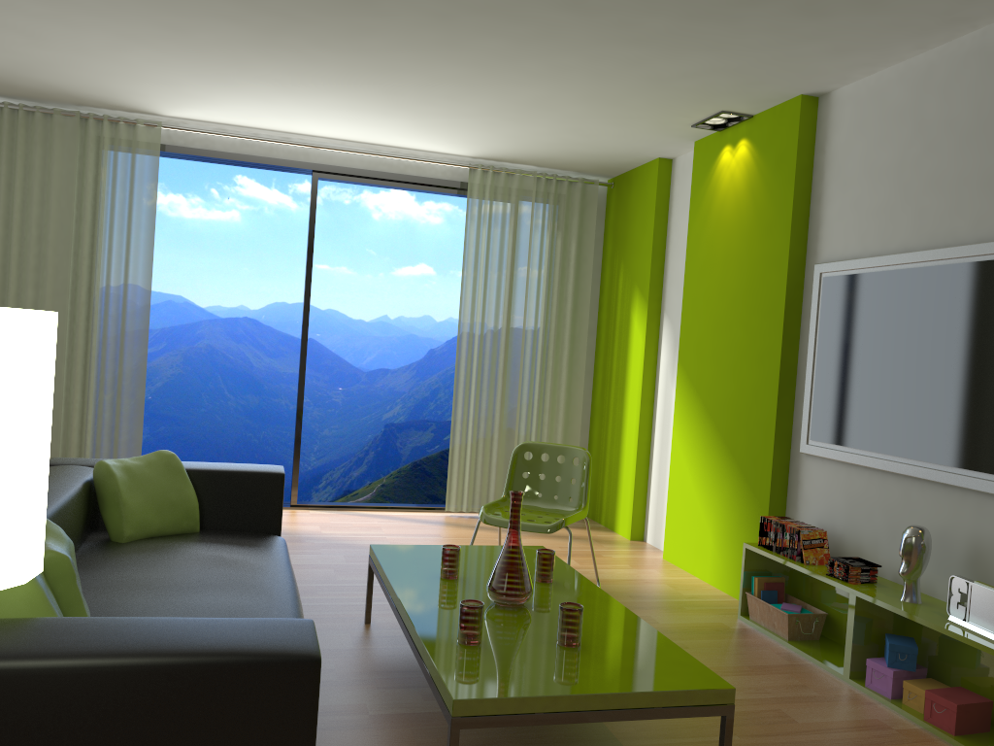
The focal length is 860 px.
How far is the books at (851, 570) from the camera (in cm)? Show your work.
Edge pixels: (827, 564), (877, 576)
True span ≈ 21.7 cm
Apparent span = √((877 − 827)² + (576 − 564)²) = 51 px
Depth = focal length × true span / apparent span = 860 × 21.7 / 51 = 365.9 cm
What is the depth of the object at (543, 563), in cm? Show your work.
Edge pixels: (546, 548), (543, 583)
True span ≈ 13.8 cm
Apparent span = √((546 − 543)² + (583 − 548)²) = 35 px
Depth = focal length × true span / apparent span = 860 × 13.8 / 35 = 339.1 cm
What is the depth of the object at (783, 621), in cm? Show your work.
Edge pixels: (745, 596), (821, 633)
True span ≈ 39.7 cm
Apparent span = √((821 − 745)² + (633 − 596)²) = 85 px
Depth = focal length × true span / apparent span = 860 × 39.7 / 85 = 401.7 cm
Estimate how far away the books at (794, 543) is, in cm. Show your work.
Edge pixels: (759, 527), (829, 552)
True span ≈ 34.9 cm
Apparent span = √((829 − 759)² + (552 − 527)²) = 74 px
Depth = focal length × true span / apparent span = 860 × 34.9 / 74 = 405.6 cm
